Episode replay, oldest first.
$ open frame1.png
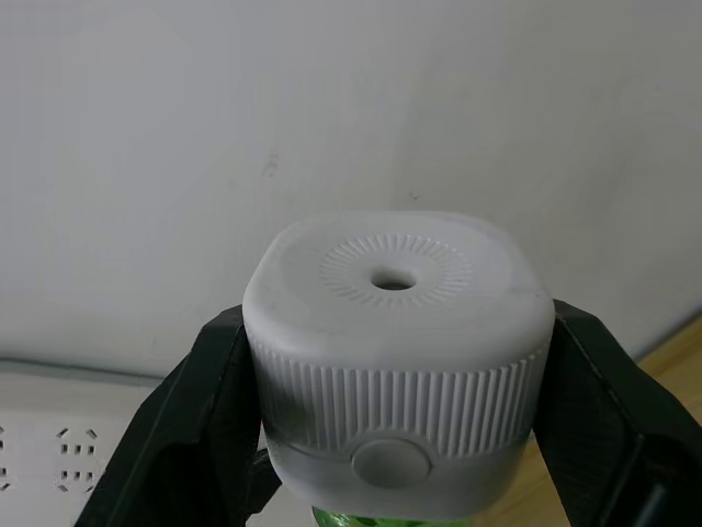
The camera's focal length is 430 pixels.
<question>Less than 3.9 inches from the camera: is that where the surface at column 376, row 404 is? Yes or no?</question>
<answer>Yes.</answer>
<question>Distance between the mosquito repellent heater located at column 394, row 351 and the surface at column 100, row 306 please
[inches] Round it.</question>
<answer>8 inches.</answer>
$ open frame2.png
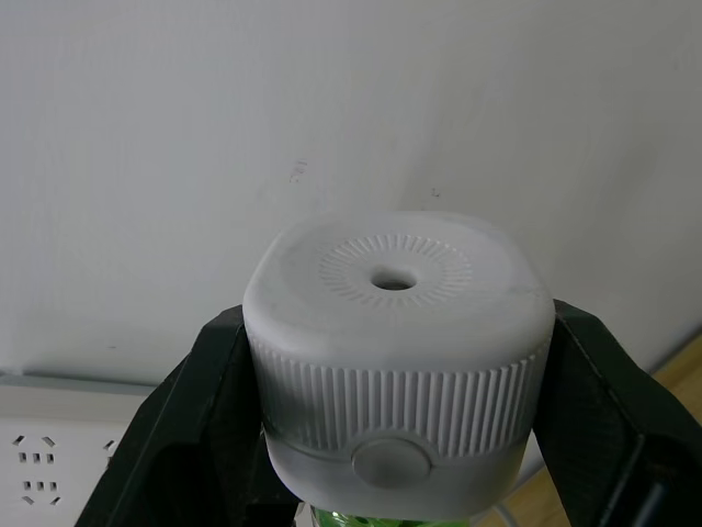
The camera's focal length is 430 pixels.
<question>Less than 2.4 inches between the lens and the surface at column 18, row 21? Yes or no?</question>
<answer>No.</answer>
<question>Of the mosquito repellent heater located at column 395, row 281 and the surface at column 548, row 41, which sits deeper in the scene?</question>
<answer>The surface at column 548, row 41.</answer>
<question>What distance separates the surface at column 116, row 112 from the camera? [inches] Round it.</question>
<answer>6 inches.</answer>
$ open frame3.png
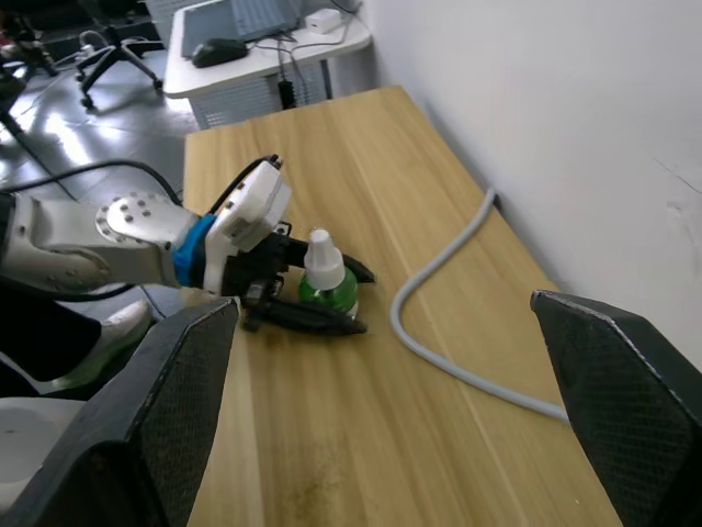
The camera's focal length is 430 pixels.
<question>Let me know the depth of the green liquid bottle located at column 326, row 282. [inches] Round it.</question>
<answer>12 inches.</answer>
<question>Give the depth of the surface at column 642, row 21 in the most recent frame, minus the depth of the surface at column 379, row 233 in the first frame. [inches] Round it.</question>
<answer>5 inches.</answer>
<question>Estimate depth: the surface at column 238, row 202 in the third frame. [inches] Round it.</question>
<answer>10 inches.</answer>
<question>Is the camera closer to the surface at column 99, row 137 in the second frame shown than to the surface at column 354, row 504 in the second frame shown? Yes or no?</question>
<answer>No.</answer>
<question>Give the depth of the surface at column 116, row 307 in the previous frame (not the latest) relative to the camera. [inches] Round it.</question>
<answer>9 inches.</answer>
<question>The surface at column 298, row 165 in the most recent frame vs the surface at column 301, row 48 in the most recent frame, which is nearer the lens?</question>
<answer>The surface at column 298, row 165 in the most recent frame.</answer>
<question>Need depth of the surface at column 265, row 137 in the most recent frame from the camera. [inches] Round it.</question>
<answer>21 inches.</answer>
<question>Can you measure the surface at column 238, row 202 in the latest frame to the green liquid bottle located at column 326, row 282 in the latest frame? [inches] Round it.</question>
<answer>3 inches.</answer>
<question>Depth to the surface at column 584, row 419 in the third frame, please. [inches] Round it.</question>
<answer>3 inches.</answer>
